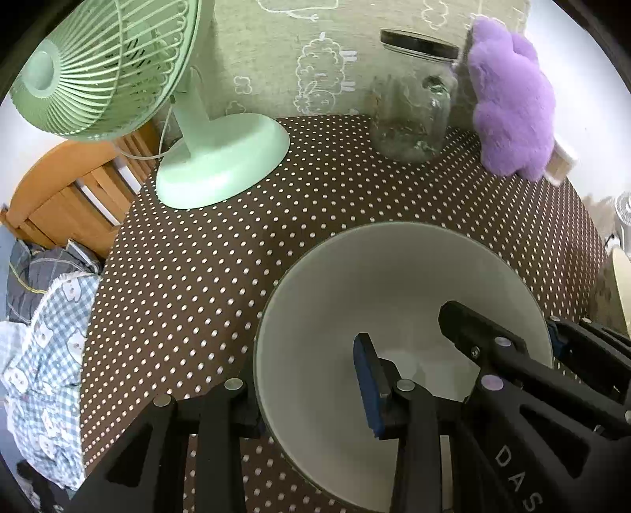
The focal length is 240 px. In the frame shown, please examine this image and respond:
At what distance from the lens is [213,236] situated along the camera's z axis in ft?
0.63

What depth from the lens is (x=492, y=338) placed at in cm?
7.4

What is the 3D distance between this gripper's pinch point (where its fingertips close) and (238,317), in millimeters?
61

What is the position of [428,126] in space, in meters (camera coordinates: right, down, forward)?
(0.097, -0.129, 0.169)

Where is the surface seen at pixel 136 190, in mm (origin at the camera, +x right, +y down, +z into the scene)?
(-365, -169, 368)

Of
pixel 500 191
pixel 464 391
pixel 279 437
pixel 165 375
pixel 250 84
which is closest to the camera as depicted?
pixel 279 437

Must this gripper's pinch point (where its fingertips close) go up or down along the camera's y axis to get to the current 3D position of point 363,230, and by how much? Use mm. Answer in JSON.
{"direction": "up", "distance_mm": 54}

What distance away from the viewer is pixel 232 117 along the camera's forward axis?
0.25m

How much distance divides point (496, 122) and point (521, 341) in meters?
0.24

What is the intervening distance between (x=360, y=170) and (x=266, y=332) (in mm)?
190

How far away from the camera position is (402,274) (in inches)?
4.73

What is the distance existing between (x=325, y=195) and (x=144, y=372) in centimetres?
21.0

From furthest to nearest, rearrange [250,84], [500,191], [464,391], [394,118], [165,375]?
[250,84] → [500,191] → [394,118] → [165,375] → [464,391]

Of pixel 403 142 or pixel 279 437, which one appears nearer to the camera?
pixel 279 437

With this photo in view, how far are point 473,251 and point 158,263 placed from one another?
23.3cm

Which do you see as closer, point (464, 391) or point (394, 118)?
point (464, 391)

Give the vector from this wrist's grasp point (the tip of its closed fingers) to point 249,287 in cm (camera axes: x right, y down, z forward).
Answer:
(-4.9, -2.5, 3.8)

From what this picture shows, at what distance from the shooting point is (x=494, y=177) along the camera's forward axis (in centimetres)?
21.3

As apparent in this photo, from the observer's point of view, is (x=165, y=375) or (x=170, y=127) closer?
(x=165, y=375)

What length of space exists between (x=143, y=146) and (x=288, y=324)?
1.188ft

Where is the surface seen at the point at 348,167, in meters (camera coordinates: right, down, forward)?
(0.030, -0.104, 0.220)

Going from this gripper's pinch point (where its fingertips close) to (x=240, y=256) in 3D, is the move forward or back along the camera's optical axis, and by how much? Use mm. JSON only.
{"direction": "forward", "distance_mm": 50}

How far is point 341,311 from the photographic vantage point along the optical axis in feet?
0.39

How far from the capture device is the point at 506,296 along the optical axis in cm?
9.1

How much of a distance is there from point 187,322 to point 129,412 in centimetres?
9.6

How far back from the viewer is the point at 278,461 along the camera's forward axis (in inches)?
4.51

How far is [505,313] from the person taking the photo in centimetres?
9.1
